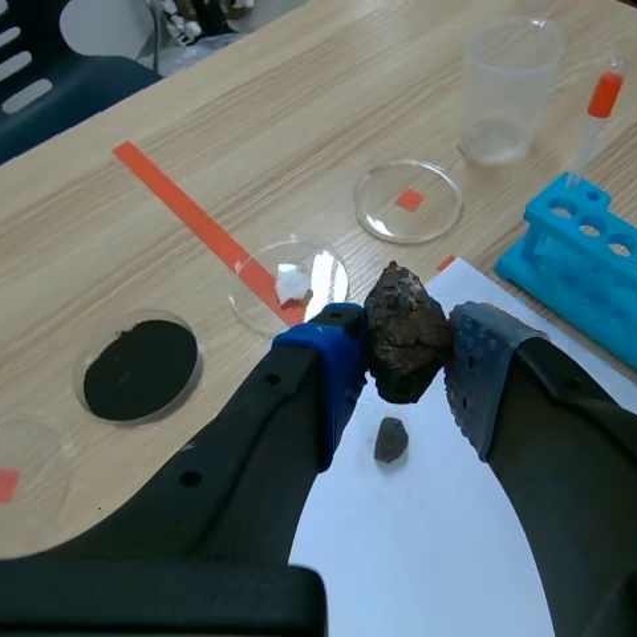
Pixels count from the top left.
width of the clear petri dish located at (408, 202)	9.0cm
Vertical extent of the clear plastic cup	9.4cm
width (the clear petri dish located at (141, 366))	8.7cm
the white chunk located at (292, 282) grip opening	2.4cm
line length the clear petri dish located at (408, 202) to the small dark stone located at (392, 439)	21.6cm
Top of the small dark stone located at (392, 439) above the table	2.0cm
